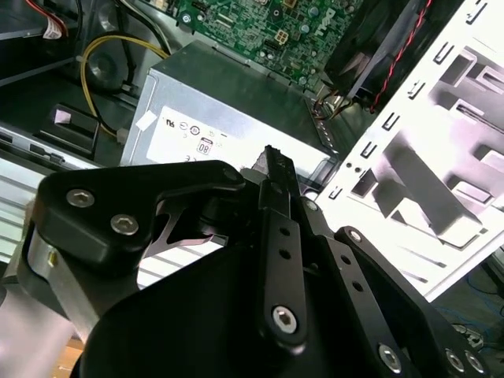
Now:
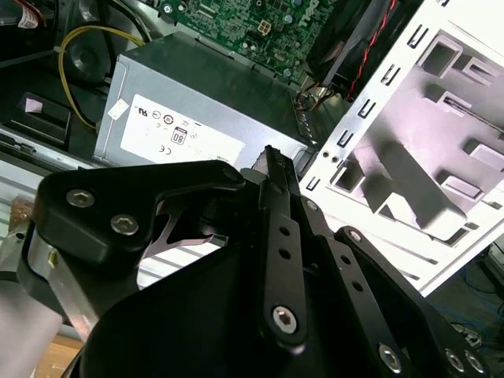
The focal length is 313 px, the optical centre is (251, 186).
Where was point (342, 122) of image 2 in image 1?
[367, 134]
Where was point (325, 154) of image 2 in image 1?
[348, 165]
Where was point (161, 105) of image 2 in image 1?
[188, 116]
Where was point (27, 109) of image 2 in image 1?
[56, 120]
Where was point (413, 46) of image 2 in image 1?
[439, 62]
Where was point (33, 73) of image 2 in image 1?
[54, 81]
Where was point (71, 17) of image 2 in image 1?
[90, 26]
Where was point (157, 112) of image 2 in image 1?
[184, 123]
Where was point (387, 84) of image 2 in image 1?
[411, 98]
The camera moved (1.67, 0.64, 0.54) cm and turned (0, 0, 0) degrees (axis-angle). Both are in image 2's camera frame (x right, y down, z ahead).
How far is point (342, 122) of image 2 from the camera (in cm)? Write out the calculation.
Same point in image 1: (367, 134)
Lens distortion: small
Without the rotation = (367, 134) rotated by (0, 0, 0) degrees = (367, 134)
Disparity in x = 367 - 342 = 25 px
Pixels from centre = 367 - 251 = 116 px
Depth = (focal length * move right - pixels from centre * move ahead) / disparity = (313 * 1.67 - 116 * 0.54) / 25 = (522.71 - 62.64) / 25 = 460.07 / 25 = 18.4 cm
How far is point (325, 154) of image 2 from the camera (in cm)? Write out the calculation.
Same point in image 1: (348, 165)
Lens distortion: small
Without the rotation = (348, 165) rotated by (0, 0, 0) degrees = (348, 165)
Disparity in x = 348 - 325 = 23 px
Pixels from centre = 348 - 251 = 97 px
Depth = (focal length * move right - pixels from centre * move ahead) / disparity = (313 * 1.67 - 97 * 0.54) / 23 = (522.71 - 52.38) / 23 = 470.33 / 23 = 20.4 cm
